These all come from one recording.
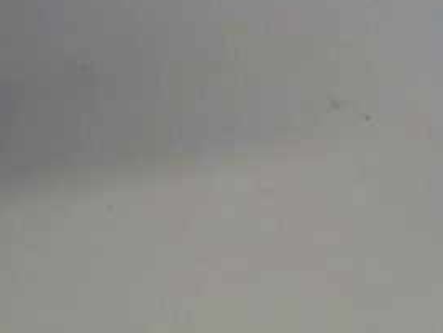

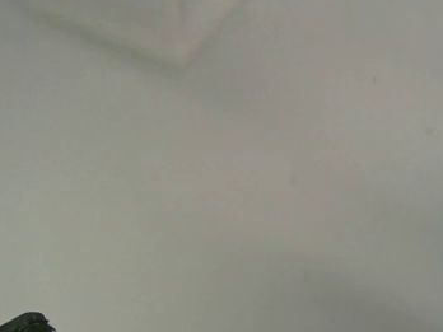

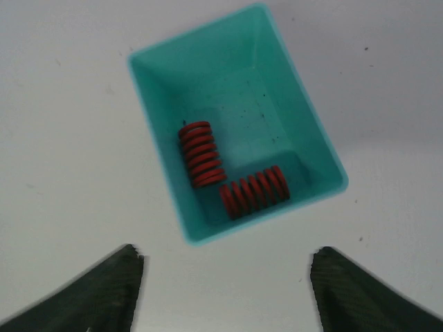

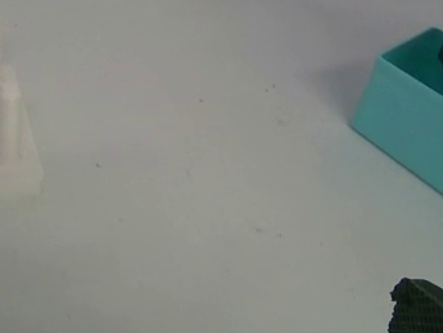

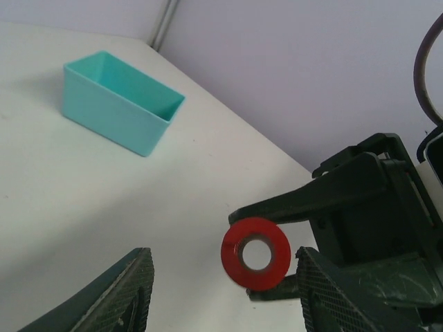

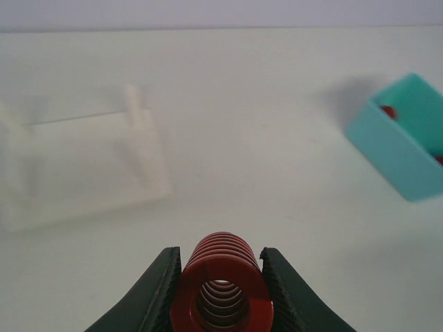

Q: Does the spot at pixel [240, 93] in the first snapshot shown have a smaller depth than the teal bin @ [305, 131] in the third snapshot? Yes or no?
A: no
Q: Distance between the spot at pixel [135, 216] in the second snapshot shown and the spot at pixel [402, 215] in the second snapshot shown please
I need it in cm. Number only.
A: 18.4
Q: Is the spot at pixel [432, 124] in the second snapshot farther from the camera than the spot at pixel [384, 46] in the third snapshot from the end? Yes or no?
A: no
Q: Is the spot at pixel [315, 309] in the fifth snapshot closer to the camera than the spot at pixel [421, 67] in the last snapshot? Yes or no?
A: yes
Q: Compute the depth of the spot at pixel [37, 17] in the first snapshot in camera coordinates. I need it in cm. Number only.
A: 21.3
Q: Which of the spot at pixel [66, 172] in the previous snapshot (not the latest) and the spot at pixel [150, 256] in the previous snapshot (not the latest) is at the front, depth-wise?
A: spot at pixel [150, 256] in the previous snapshot (not the latest)
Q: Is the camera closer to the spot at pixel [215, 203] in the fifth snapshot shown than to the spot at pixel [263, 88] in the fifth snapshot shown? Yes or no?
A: yes
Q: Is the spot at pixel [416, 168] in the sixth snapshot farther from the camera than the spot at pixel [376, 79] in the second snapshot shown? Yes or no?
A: no
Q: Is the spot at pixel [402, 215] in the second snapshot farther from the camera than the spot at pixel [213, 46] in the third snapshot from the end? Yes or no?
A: no
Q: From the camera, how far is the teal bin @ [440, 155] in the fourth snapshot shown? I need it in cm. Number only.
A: 41.6
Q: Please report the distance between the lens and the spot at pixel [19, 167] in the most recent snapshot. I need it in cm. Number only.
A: 28.4
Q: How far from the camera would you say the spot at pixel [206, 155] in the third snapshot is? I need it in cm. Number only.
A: 21.9
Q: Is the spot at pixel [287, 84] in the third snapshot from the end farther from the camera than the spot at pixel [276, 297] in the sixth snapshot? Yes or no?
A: yes
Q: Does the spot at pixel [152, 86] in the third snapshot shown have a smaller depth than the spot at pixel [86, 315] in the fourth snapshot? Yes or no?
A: yes
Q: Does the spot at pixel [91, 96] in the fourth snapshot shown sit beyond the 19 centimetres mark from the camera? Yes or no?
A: yes
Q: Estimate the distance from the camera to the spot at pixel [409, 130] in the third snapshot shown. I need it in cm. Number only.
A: 23.8
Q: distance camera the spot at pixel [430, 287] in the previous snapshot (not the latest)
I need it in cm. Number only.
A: 11.7
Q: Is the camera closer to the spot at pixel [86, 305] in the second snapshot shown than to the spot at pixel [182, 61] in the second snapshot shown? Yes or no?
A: yes
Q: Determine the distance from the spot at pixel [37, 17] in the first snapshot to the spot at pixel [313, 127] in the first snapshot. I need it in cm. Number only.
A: 10.4
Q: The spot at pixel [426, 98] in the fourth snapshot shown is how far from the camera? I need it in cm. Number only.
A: 40.3
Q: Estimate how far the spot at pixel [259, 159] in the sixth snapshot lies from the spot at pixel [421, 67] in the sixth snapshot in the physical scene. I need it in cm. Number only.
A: 38.3
